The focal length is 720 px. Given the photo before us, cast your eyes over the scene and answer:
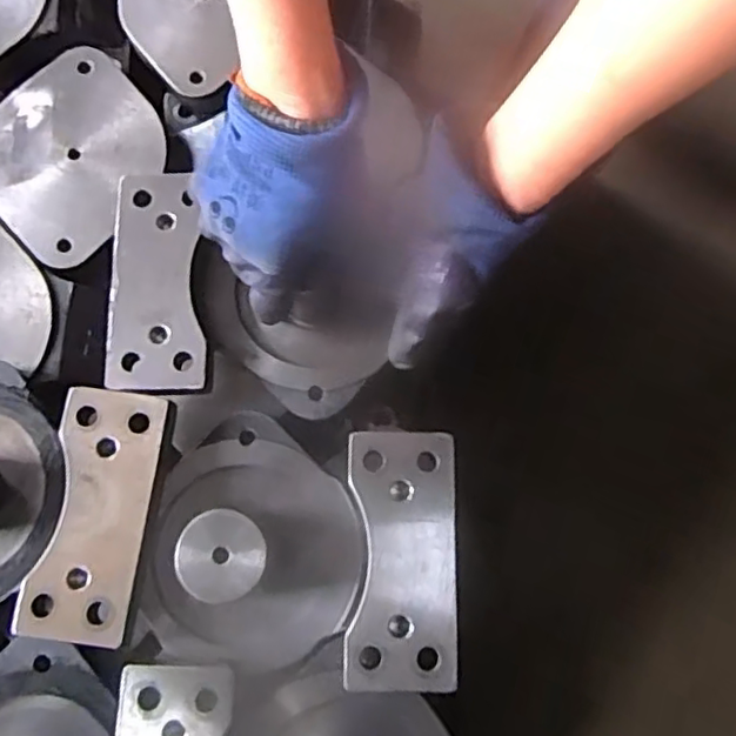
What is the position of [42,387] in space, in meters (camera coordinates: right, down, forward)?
(-0.221, 0.013, 0.491)

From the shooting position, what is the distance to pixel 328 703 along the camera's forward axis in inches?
16.76

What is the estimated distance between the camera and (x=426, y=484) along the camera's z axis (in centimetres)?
42.5

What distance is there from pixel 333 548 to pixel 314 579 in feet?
0.071

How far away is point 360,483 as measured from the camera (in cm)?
42.3

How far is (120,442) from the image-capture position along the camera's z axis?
430 mm

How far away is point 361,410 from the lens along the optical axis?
512 mm

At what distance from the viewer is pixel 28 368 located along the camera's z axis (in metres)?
0.488

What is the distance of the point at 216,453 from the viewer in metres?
0.452

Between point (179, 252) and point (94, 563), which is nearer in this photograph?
point (94, 563)

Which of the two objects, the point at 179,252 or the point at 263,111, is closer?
the point at 263,111

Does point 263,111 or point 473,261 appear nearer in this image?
point 263,111

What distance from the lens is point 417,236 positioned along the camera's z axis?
1.355 ft

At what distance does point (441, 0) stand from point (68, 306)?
2.715ft

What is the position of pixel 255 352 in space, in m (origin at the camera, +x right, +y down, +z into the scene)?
(-0.073, -0.010, 0.470)

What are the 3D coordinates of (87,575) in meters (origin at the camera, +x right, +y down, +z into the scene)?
(-0.161, 0.119, 0.415)

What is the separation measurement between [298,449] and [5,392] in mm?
192

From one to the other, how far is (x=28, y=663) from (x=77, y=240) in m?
0.283

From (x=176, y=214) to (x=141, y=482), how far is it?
0.560ft

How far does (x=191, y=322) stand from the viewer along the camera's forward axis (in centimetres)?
44.9

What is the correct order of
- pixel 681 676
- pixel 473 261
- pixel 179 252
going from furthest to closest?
pixel 681 676 > pixel 179 252 > pixel 473 261

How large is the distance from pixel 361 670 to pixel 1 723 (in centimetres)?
22.4

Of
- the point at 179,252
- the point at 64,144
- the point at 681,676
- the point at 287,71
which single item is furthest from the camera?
the point at 681,676
